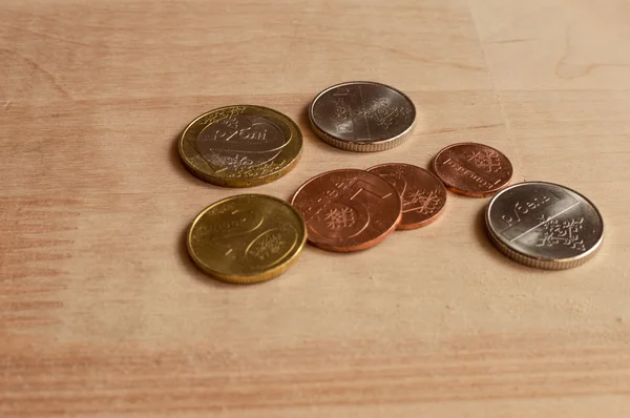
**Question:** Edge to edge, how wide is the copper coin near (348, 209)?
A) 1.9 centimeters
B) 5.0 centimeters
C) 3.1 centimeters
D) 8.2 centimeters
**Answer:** A

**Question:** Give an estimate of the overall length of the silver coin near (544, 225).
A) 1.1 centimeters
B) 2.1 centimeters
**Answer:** B

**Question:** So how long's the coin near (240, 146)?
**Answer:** 2.4 centimeters

